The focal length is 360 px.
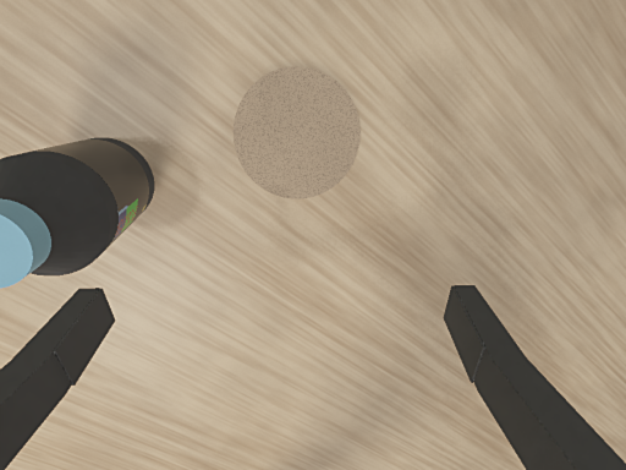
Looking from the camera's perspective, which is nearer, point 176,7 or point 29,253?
point 29,253

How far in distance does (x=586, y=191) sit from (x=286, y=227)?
250mm

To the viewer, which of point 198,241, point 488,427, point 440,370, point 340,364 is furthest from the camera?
point 488,427

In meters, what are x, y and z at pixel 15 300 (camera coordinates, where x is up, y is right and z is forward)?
(-0.046, -0.209, 0.254)

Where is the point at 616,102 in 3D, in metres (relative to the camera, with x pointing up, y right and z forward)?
(0.102, 0.234, 0.278)

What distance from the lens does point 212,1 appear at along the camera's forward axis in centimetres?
21.4

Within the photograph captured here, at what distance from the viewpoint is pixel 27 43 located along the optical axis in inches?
8.13

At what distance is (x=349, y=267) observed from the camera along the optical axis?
11.36 inches

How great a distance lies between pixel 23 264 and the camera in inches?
5.09

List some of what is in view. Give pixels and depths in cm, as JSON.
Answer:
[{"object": "bottle", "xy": [67, 205], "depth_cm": 14.8}, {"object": "coaster", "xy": [296, 132], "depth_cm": 24.3}]

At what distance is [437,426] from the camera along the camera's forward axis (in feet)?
1.199

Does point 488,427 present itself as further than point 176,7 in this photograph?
Yes

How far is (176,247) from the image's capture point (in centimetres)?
26.0

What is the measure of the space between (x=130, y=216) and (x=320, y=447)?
284 millimetres

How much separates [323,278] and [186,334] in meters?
0.116

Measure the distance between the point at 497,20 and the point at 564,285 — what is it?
235 millimetres

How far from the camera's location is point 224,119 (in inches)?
9.32

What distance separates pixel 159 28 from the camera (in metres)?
0.214
